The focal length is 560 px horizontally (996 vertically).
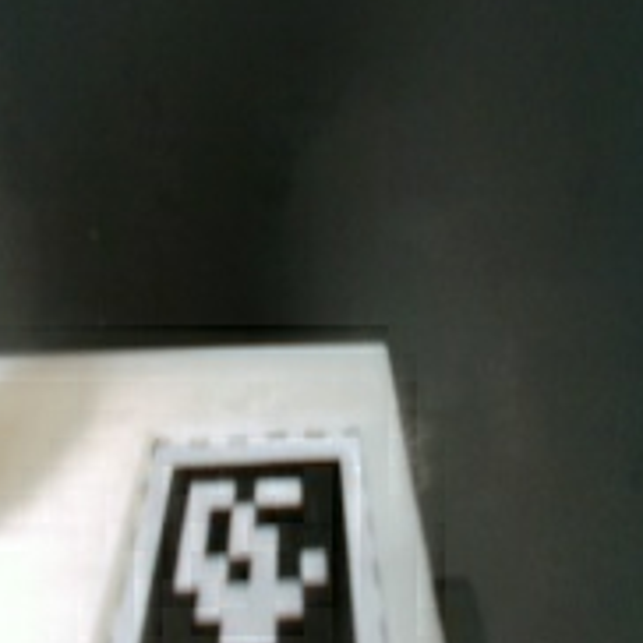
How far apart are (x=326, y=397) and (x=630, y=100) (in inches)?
2.98

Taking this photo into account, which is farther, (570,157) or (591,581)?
(591,581)

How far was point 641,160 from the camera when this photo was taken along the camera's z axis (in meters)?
0.123

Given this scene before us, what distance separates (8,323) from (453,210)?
0.103 metres

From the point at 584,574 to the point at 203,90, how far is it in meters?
0.123

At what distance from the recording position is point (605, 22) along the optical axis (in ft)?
0.378

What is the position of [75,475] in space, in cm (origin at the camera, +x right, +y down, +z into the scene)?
(-3.9, 1.4, 8.8)

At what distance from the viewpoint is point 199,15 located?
0.366 feet

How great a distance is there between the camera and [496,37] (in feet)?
0.378

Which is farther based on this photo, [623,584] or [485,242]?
[623,584]

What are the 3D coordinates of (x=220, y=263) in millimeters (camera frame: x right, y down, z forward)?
(-23, -7, 126)

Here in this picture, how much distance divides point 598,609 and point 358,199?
0.322ft

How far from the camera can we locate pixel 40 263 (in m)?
0.125

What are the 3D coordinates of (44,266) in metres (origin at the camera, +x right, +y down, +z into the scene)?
(-0.063, -0.007, 0.125)

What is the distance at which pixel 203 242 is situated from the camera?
125mm

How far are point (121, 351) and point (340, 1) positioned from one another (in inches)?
2.67

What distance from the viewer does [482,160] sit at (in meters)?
0.122

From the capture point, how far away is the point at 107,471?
8.8 centimetres

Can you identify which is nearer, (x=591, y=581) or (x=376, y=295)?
(x=376, y=295)

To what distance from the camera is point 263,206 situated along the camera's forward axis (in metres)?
0.123

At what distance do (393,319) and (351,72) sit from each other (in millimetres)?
35
